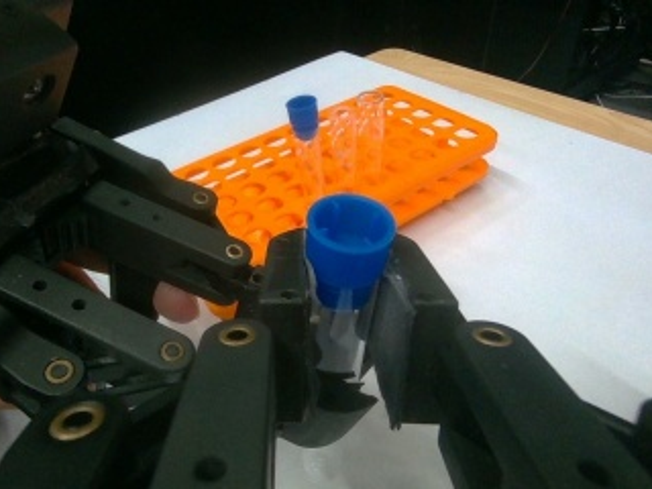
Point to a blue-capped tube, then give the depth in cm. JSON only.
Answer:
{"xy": [306, 115], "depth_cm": 23.1}

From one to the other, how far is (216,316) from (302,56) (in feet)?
4.088

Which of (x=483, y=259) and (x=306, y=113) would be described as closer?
(x=306, y=113)

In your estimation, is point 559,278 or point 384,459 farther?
point 559,278

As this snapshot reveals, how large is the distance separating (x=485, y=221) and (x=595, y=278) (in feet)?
0.256

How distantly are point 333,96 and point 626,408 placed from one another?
39.6cm

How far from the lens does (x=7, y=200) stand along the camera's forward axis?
0.100 meters

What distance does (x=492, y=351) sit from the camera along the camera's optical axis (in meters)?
0.068

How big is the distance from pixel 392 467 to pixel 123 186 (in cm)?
17.1

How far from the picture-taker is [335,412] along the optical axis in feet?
0.294

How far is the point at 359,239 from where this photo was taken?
77 mm

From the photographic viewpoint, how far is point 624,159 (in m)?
0.375

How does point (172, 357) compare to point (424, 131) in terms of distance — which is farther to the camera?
point (424, 131)

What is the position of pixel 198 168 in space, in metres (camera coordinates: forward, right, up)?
(0.320, -0.094, 0.056)

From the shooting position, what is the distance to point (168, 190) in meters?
0.128

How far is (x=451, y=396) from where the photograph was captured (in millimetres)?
75

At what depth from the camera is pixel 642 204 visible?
13.11 inches

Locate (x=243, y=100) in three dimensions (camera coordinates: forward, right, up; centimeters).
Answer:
(51.1, -9.7, 16.8)
